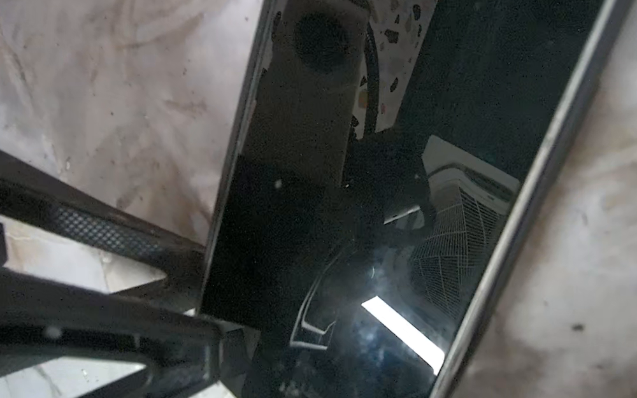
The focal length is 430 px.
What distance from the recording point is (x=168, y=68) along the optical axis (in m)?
0.144

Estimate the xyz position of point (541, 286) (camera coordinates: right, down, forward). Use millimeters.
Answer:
(47, 17, 83)

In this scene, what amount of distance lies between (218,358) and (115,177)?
0.285ft

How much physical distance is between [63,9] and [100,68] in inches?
1.10

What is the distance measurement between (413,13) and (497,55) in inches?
0.81

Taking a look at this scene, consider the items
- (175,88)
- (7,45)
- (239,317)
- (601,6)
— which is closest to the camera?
(601,6)

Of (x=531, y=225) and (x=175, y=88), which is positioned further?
(x=175, y=88)

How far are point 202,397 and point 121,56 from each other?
0.110 m

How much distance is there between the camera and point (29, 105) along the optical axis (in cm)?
19.5

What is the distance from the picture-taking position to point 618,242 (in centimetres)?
7.4

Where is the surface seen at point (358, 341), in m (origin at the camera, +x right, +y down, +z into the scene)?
(0.010, 0.032, 0.101)

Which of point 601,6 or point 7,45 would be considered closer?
point 601,6

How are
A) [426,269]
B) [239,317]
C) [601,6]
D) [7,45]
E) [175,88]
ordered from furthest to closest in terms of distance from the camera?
[7,45] → [175,88] → [239,317] → [426,269] → [601,6]

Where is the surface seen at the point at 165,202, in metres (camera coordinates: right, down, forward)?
(-0.048, 0.002, 0.151)

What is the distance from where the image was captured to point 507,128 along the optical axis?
8.1 cm

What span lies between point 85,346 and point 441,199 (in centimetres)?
7.8

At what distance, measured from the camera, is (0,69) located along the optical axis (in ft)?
0.672

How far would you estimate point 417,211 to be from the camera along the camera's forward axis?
92 mm

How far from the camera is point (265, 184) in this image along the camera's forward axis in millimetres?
112

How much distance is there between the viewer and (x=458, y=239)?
87 millimetres

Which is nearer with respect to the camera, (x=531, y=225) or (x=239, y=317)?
(x=531, y=225)

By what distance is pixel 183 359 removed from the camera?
10.4cm
